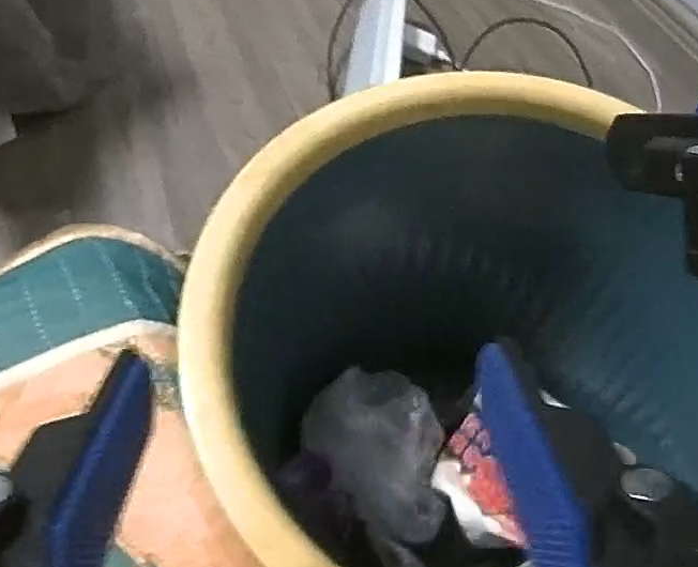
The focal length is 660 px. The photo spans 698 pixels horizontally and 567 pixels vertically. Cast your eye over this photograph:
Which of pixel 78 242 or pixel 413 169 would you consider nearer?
pixel 78 242

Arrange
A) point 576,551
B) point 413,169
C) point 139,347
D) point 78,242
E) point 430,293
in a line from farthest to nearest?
point 430,293 → point 413,169 → point 78,242 → point 139,347 → point 576,551

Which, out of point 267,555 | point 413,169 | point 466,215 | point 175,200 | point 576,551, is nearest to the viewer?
point 576,551

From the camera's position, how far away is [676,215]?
11.43 inches

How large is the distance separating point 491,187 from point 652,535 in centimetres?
26.8

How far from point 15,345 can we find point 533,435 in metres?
0.204

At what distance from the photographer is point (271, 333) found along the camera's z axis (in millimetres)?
283

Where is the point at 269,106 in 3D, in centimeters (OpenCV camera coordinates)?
(-8.3, -18.3, 66.5)

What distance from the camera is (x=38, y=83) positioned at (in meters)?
0.592

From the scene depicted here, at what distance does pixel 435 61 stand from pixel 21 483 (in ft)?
2.313

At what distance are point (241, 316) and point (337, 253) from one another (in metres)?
0.086

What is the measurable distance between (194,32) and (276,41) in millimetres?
103

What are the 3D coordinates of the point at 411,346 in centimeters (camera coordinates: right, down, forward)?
(3.8, 3.9, 40.5)

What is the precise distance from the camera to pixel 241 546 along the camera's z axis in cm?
20.1

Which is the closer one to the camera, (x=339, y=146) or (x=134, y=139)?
(x=339, y=146)

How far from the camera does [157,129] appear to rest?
25.16 inches

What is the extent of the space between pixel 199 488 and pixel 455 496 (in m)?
0.179

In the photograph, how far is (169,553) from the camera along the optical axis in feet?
0.650

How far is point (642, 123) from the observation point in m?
0.141

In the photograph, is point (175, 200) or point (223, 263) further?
point (175, 200)

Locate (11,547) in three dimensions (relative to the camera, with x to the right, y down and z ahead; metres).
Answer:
(-0.042, 0.035, 0.071)

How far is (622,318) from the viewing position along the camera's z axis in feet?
1.152

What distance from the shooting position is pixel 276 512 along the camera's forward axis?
18.4 cm
